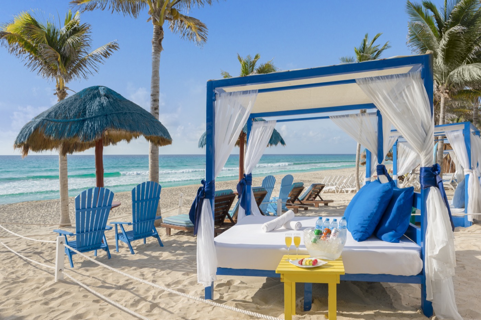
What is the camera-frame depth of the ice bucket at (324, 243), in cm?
251.8
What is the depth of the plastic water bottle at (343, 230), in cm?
251.6
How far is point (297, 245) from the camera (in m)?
2.588
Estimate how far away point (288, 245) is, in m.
2.592
